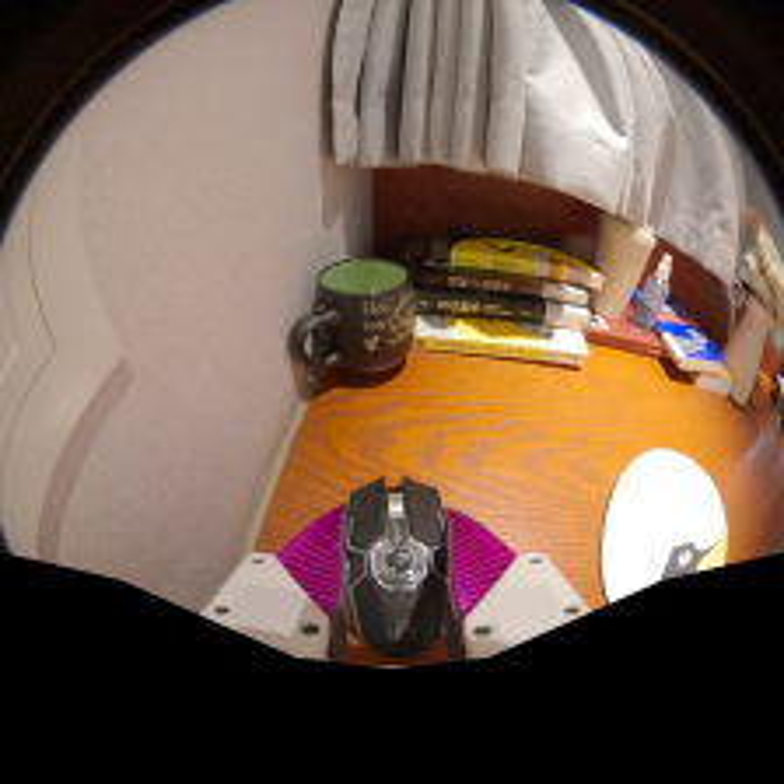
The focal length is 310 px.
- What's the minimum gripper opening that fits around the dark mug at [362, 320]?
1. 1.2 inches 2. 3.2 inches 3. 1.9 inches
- 2
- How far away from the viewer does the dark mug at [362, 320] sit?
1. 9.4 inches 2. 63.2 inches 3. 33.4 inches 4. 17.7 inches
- 1
